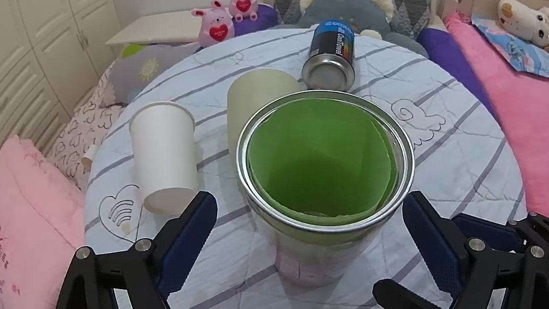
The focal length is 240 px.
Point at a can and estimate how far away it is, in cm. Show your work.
Location: (327, 69)
Opposite edges: (308, 53), (353, 56)
Apparent size = sqrt((353 - 308)^2 + (56 - 53)^2) = 45 px
Actual size: about 5.6 cm
Depth = focal length * actual size / apparent size = 240 * 5.6 / 45 = 29.9 cm
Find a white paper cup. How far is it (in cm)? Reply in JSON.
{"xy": [162, 126], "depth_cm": 19.3}
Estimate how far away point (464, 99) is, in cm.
32.2
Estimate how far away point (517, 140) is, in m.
0.465
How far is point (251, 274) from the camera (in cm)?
16.5
